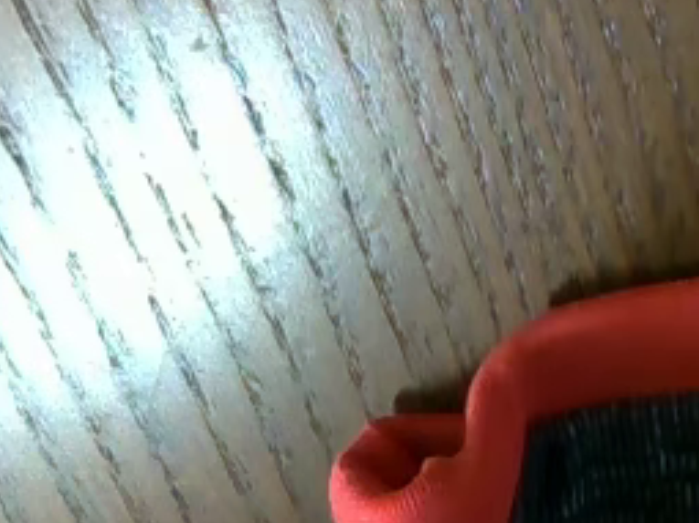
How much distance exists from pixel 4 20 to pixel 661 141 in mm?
64

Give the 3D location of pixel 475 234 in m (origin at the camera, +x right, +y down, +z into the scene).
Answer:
(0.013, -0.003, 0.087)

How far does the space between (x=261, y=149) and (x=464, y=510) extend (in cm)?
4.0

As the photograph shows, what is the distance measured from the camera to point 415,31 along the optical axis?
83mm

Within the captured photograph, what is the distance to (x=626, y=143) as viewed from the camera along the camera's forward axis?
8.1 centimetres

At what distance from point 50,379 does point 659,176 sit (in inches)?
2.74

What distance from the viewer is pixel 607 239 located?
84mm

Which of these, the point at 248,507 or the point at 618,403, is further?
the point at 248,507

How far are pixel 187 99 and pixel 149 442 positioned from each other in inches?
1.55

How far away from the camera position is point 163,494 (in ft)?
0.348

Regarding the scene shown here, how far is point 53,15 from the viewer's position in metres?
0.091

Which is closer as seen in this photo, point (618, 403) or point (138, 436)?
point (618, 403)

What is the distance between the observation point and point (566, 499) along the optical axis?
0.088 m

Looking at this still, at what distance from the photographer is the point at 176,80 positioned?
0.090 metres

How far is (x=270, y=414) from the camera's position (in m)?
0.099

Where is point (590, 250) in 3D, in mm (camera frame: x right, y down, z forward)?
(24, -1, 85)

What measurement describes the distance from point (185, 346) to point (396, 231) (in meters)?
0.027

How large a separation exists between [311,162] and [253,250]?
1.1cm

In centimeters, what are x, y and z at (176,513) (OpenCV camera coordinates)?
(-2.0, 3.0, 10.6)

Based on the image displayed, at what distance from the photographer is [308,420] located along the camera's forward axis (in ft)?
0.323
